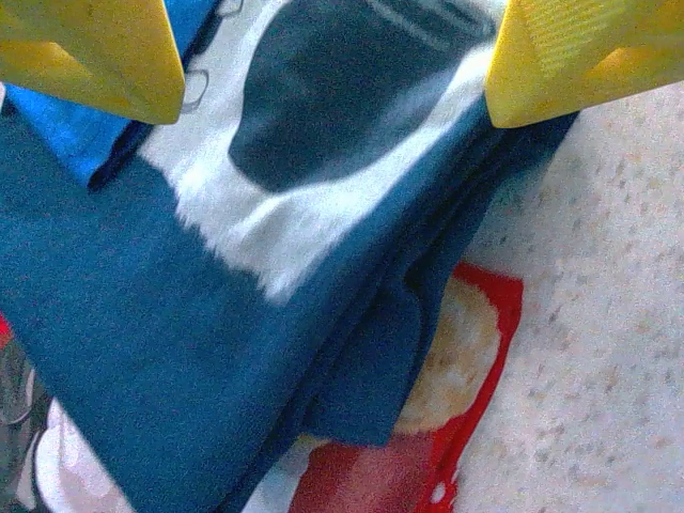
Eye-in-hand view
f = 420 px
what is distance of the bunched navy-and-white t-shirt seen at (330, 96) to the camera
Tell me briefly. Depth: 11.4 centimetres.
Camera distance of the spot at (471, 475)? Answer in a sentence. It's 13.4 centimetres away.
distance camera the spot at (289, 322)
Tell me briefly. Estimated at 9.6 centimetres.
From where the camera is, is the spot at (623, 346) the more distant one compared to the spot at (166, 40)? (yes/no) Yes
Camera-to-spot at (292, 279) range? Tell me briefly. About 9.8 centimetres.
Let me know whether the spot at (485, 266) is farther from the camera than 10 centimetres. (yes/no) Yes
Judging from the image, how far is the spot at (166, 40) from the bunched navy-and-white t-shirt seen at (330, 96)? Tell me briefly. Approximately 4.4 centimetres.
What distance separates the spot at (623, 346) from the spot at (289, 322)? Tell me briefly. 10.2 centimetres or so.
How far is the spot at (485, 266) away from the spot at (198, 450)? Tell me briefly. 10.4 centimetres
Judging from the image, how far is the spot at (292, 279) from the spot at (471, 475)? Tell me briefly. Around 9.2 centimetres.
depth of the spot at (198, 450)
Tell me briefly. 9.9 centimetres from the camera.
